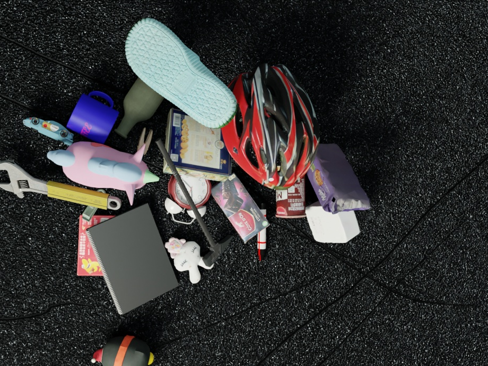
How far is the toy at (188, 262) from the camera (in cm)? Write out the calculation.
Edge pixels: (171, 237), (196, 283)
True span ≈ 12.1 cm
Apparent span = √((196 − 171)² + (283 − 237)²) = 52 px
Focal length ≈ 480 px
Depth = focal length × true span ÷ apparent span = 480 × 12.1 ÷ 52 = 111.7 cm
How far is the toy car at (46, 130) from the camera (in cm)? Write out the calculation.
Edge pixels: (23, 119), (73, 141)
True span ≈ 11.4 cm
Apparent span = √((73 − 23)² + (141 − 119)²) = 55 px
Depth = focal length × true span ÷ apparent span = 480 × 11.4 ÷ 55 = 99.5 cm
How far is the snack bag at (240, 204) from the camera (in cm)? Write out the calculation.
Edge pixels: (220, 181), (257, 233)
True span ≈ 14.8 cm
Apparent span = √((257 − 220)² + (233 − 181)²) = 64 px
Depth = focal length × true span ÷ apparent span = 480 × 14.8 ÷ 64 = 111.0 cm
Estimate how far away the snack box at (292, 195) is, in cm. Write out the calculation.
Edge pixels: (303, 176), (303, 217)
True span ≈ 9.5 cm
Apparent span = 217 − 176 = 41 px
Depth = focal length × true span ÷ apparent span = 480 × 9.5 ÷ 41 = 111.2 cm
